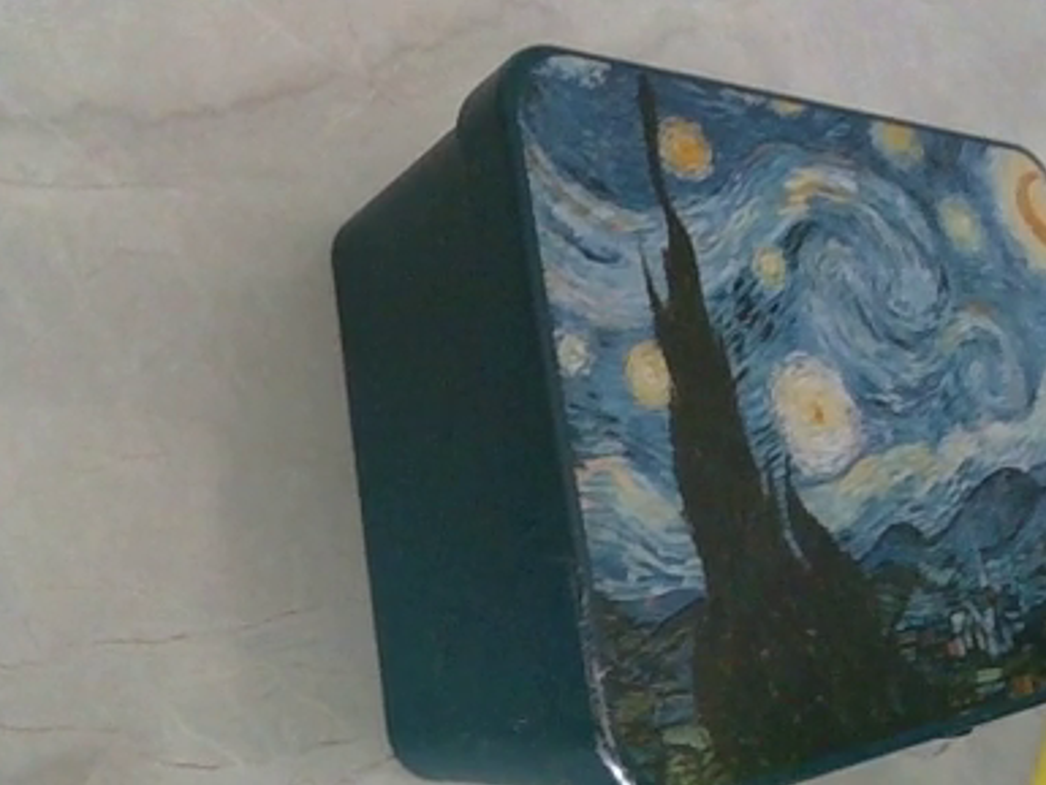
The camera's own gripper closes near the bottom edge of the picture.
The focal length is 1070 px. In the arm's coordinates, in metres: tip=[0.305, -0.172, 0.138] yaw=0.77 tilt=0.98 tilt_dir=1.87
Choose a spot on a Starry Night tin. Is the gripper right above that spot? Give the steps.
Starry Night tin: at (753, 498)
Spot straight below the gripper: (107, 778)
Error right in the image ≈ 0.081 m
Error up in the image ≈ 0.044 m
Image right, in the arm's axes = (cos(yaw), sin(yaw)) = (cos(0.77), sin(0.77)) = (0.718, 0.696)
Image up, in the arm's axes = (-sin(yaw), cos(yaw)) = (-0.696, 0.718)
Move = error right * image right + error up * image up = 0.081 * (0.718, 0.696) + 0.044 * (-0.696, 0.718) = (0.028, 0.088) m
Target = tip + move = (0.305, -0.172) + (0.028, 0.088) = (0.333, -0.084) m
Distance to move = sqrt(0.028^2 + 0.088^2) = 0.092 m
Lined up (within 0.02 m)? 0.092 >= 0.02, so no
